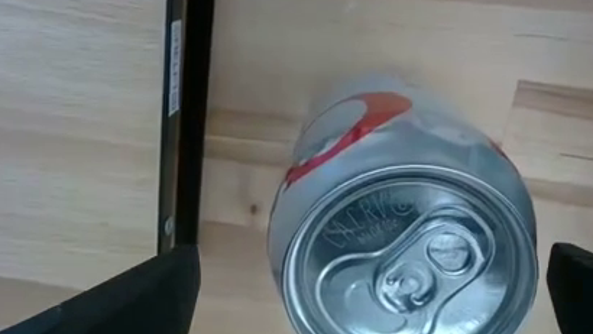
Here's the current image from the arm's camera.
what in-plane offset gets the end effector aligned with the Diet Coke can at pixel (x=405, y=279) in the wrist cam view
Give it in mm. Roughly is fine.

6 mm right and 4 mm down.

